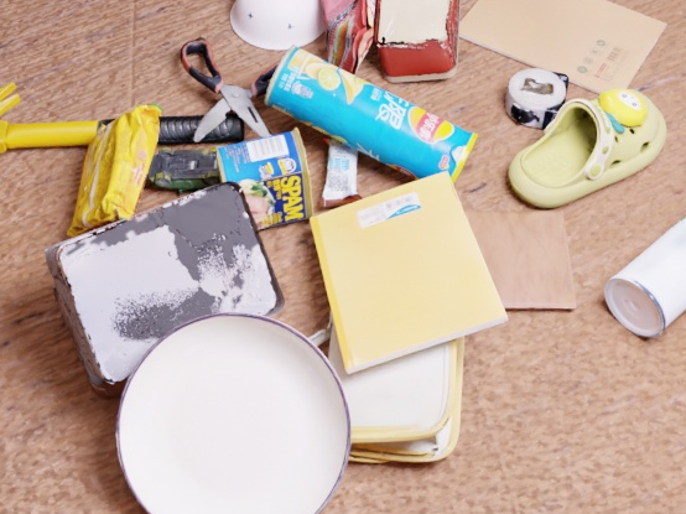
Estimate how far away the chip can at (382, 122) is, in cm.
115.6
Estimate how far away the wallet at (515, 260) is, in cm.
110.4
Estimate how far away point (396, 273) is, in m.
1.03
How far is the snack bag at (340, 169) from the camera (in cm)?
117.3
